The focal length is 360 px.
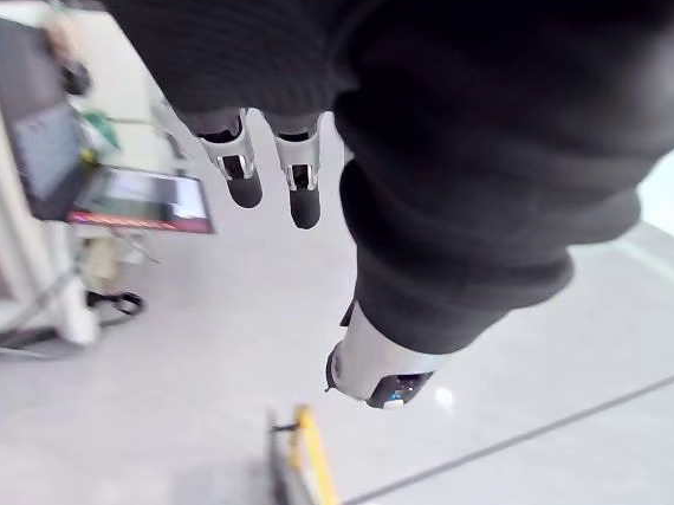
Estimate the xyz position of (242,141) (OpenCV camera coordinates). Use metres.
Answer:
(-0.038, -0.044, 0.148)

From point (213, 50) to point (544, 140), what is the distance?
0.064 meters

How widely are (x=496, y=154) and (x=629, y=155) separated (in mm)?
26

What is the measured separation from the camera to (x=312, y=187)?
0.194m

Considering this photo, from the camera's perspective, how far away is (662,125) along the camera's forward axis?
62 mm

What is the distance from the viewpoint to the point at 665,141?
65 mm

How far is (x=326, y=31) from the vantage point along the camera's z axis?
0.056m

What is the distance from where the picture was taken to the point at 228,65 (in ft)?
0.261

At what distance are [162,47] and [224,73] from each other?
0.53 inches

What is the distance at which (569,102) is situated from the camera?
0.055 metres

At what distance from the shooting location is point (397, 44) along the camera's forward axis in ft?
0.172

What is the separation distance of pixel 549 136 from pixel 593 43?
0.047ft

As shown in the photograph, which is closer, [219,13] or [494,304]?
[219,13]

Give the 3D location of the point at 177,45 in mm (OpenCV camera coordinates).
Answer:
(-30, -39, 72)

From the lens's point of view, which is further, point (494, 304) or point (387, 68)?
point (494, 304)

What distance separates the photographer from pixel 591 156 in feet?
0.211

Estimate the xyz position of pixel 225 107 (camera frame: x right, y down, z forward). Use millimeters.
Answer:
(-31, -41, 104)

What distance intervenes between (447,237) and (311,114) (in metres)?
0.057

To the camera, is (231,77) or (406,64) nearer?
(406,64)

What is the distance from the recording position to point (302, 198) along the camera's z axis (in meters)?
0.200
